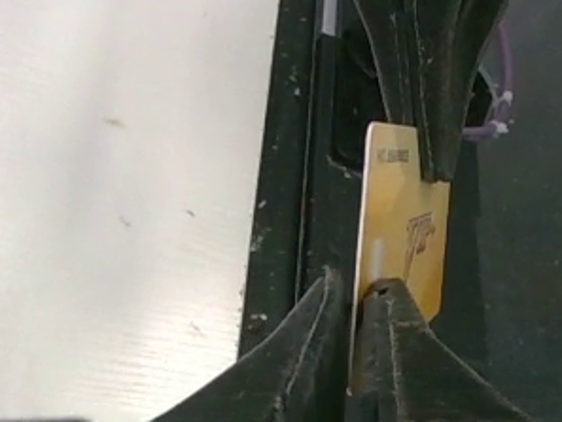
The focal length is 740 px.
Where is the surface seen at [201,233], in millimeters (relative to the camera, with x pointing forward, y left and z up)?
(418, 42, -12)

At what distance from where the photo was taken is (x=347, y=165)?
0.481 meters

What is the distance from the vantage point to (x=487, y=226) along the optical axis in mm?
504

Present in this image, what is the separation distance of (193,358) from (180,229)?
72 millimetres

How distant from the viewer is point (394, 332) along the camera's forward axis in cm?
10.7

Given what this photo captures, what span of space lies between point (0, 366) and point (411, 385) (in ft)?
0.980

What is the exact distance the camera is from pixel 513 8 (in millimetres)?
647

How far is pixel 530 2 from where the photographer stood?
26.12 inches

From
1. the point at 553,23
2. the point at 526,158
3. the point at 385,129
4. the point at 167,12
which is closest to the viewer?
the point at 385,129

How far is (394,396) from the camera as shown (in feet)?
0.274

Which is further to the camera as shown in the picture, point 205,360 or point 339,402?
point 205,360

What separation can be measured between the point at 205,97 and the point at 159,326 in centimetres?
15.2

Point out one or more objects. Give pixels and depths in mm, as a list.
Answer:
- gold card (396,228): 163 mm

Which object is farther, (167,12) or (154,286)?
(167,12)

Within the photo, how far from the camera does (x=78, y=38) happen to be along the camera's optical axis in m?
0.450

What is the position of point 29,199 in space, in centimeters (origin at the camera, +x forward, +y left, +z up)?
(39.1, 12.4, 0.6)

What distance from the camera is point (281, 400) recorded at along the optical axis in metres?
0.084

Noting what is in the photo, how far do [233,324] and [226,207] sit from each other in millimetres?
71
